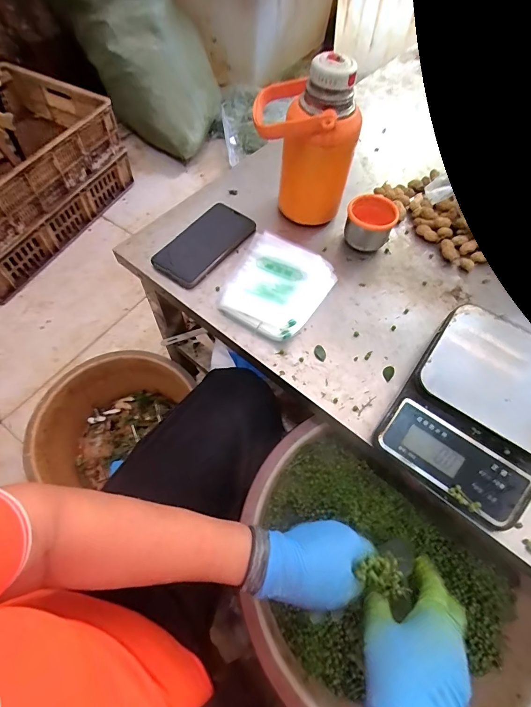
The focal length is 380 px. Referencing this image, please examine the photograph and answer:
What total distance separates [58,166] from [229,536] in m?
1.174

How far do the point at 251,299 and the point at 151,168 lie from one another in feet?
4.058

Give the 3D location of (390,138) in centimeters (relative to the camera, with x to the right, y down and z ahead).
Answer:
(24.4, -41.9, 73.1)

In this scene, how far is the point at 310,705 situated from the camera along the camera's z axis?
14.59 inches

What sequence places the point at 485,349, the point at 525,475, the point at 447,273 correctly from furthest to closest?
the point at 447,273 → the point at 485,349 → the point at 525,475

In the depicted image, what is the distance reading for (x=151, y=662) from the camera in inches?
12.63

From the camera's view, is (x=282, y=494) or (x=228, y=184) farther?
(x=228, y=184)

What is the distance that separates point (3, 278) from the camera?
1030 mm

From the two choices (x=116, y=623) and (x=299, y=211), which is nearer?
(x=116, y=623)

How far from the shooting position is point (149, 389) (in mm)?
918

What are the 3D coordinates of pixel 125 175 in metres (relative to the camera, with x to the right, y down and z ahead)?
(-0.498, -0.634, 1.339)

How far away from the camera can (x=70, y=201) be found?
1.146 metres

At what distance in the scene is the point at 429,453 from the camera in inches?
15.36

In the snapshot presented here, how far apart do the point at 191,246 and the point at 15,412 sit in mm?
668

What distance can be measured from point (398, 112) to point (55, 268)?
39.98 inches

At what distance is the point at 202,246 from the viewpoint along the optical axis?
1.888 ft

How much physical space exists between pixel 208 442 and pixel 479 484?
0.953ft

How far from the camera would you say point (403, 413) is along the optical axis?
0.401 metres

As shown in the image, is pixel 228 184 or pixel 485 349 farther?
pixel 228 184

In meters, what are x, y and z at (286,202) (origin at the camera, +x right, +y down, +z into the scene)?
(0.031, -0.222, 0.551)

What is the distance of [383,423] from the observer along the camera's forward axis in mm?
403

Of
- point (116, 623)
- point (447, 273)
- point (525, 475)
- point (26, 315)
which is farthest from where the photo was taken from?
point (26, 315)

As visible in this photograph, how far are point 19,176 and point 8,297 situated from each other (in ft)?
1.096
